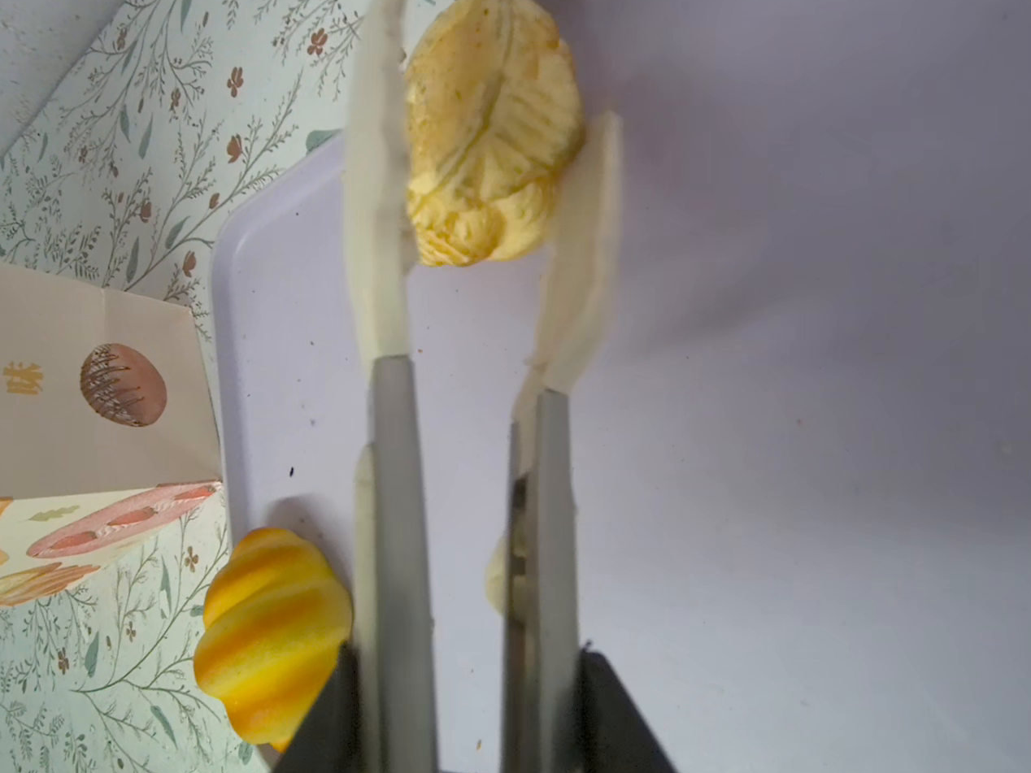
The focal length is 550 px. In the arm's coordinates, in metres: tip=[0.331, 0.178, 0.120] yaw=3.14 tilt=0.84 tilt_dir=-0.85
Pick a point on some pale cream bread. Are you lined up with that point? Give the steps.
Pale cream bread: pixel (491, 151)
Spot straight below the gripper: (470, 684)
Error right in the picture ≈ -0.023 m (measured in the arm's xy plane; from this camera angle, the point appears right of the landing spot)
Error up in the picture ≈ 0.117 m
Picture right, in the arm's axes = (cos(yaw), sin(yaw)) = (cos(3.14), sin(3.14)) = (-1.000, 0.002)
Picture up, in the arm's axes = (-sin(yaw), cos(yaw)) = (-0.002, -1.000)
Move = error right · picture right + error up · picture up = -0.023 · (-1.000, 0.002) + 0.117 · (-0.002, -1.000) = (0.023, -0.117) m
Target = tip + move = (0.331, 0.178) + (0.023, -0.117) = (0.354, 0.061) m
Distance to move = √(0.023² + (-0.117)²) = 0.119 m
Lined up (within 0.02 m)? 0.119 ≥ 0.02, so no
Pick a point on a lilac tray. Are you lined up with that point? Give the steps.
Lilac tray: pixel (885, 322)
Spot straight below the gripper: (470, 684)
Error right in the picture ≈ 0.065 m
Error up in the picture ≈ 0.068 m
Picture right, in the arm's axes = (cos(yaw), sin(yaw)) = (cos(3.14), sin(3.14)) = (-1.000, 0.002)
Picture up, in the arm's axes = (-sin(yaw), cos(yaw)) = (-0.002, -1.000)
Move = error right · picture right + error up · picture up = 0.065 · (-1.000, 0.002) + 0.068 · (-0.002, -1.000) = (-0.065, -0.068) m
Target = tip + move = (0.331, 0.178) + (-0.065, -0.068) = (0.266, 0.110) m
Distance to move = √((-0.065)² + (-0.068)²) = 0.094 m
Lined up (within 0.02 m)? 0.094 ≥ 0.02, so no
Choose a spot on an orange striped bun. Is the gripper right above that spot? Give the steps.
Orange striped bun: pixel (271, 639)
Spot straight below the gripper: (470, 684)
Error right in the picture ≈ -0.141 m
Error up in the picture ≈ -0.033 m (measured in the arm's xy plane; from this camera angle, the point appears above the landing spot)
Picture right, in the arm's axes = (cos(yaw), sin(yaw)) = (cos(3.14), sin(3.14)) = (-1.000, 0.002)
Picture up, in the arm's axes = (-sin(yaw), cos(yaw)) = (-0.002, -1.000)
Move = error right · picture right + error up · picture up = -0.141 · (-1.000, 0.002) + (-0.033) · (-0.002, -1.000) = (0.141, 0.033) m
Target = tip + move = (0.331, 0.178) + (0.141, 0.033) = (0.472, 0.211) m
Distance to move = √(0.141² + 0.033²) = 0.145 m
Lined up (within 0.02 m)? 0.145 ≥ 0.02, so no
